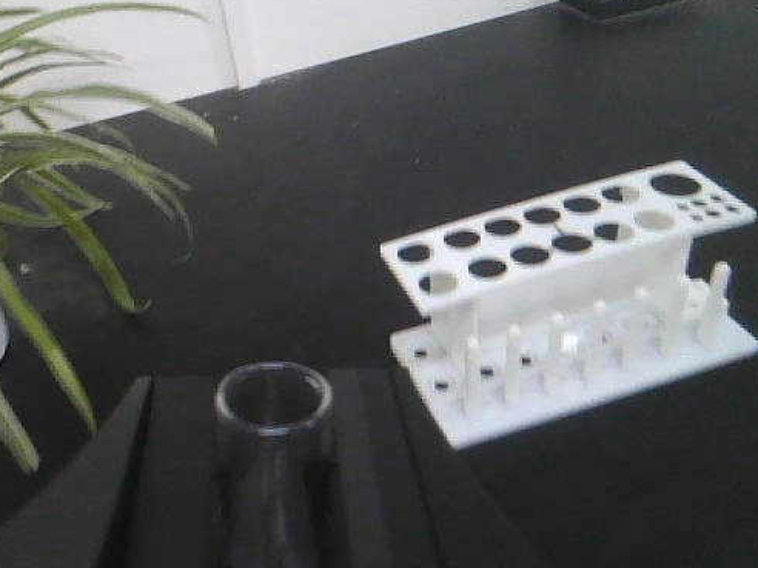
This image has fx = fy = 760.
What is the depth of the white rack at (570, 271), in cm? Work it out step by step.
Real size: about 13.5 cm
Edge pixels: (547, 194), (609, 399)
Apparent size = sqrt((609 - 547)^2 + (399 - 194)^2) = 214 px
Depth = focal length * real size / apparent size = 760 * 13.5 / 214 = 47.9 cm
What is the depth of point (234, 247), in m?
0.675
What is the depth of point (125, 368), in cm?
57.1
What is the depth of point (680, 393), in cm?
47.8
